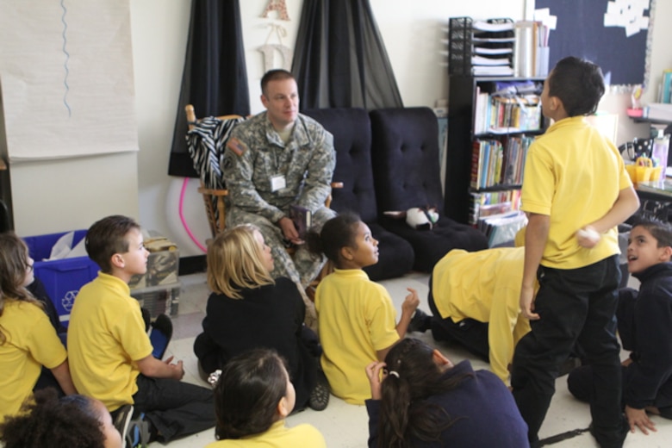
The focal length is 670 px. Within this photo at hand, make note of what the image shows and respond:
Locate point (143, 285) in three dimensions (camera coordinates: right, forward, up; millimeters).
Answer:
(-994, 3457, -318)

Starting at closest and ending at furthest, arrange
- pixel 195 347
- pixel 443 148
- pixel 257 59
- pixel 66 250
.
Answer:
pixel 195 347 < pixel 66 250 < pixel 257 59 < pixel 443 148

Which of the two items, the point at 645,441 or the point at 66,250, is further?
the point at 66,250

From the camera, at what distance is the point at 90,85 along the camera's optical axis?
11.6ft

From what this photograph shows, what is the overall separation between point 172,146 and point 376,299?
197 centimetres

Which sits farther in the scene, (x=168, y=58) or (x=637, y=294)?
(x=168, y=58)

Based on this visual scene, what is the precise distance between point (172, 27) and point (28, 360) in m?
2.29

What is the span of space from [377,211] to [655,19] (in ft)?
10.4

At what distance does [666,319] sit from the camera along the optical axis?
239cm

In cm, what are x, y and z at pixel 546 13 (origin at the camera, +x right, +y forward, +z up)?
(162, 514, 162)

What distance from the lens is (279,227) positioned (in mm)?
3547

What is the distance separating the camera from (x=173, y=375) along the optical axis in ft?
8.41

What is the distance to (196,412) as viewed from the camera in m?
2.52

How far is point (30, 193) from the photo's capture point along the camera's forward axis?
11.6 feet

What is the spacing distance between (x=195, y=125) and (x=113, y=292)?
169 centimetres

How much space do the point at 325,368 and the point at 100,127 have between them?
186 cm

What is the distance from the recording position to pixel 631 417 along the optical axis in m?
2.53

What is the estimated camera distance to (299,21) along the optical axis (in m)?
4.27

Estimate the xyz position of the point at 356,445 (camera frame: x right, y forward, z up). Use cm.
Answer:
(7, 243, -80)

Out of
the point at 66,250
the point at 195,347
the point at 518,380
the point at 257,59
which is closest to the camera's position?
the point at 518,380

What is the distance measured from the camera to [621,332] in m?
2.74

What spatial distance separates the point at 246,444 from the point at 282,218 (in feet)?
6.73

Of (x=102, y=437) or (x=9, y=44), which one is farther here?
(x=9, y=44)
